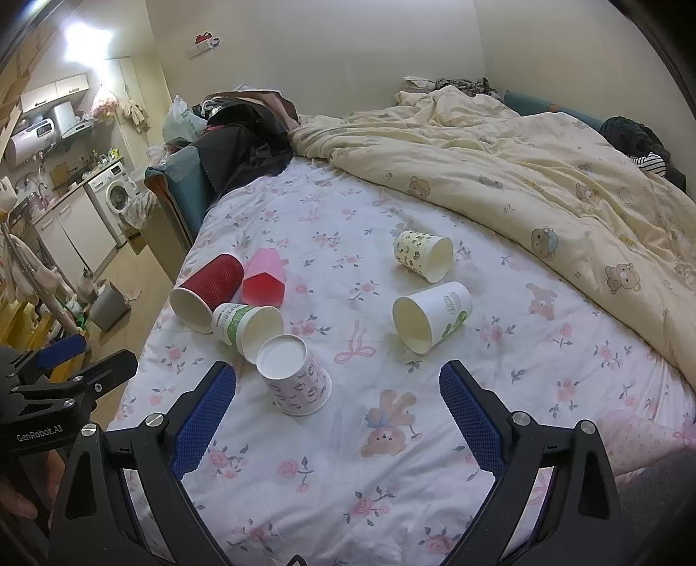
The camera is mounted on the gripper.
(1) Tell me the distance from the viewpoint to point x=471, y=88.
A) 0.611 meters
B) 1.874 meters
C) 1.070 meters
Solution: C)
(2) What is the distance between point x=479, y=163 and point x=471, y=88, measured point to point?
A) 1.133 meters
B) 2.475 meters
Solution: A)
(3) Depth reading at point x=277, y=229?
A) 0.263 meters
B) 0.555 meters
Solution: B)
